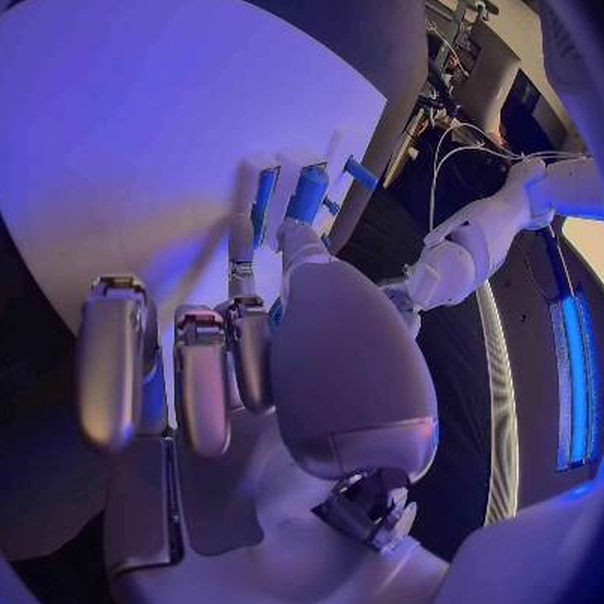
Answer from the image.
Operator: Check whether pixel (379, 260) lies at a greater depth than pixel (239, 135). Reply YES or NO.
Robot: YES
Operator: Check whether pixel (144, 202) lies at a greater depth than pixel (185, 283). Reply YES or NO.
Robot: NO
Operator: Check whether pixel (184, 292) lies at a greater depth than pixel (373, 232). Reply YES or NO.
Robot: NO
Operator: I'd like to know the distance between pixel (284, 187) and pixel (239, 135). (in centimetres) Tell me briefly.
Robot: Taking depth into account, pixel (284, 187) and pixel (239, 135) are 4.2 centimeters apart.
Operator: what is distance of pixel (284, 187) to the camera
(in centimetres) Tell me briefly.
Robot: Pixel (284, 187) appears at a camera distance of 12.1 centimeters.
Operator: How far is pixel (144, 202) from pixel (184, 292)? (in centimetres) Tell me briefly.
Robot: From pixel (144, 202) to pixel (184, 292) it is 6.6 centimeters.
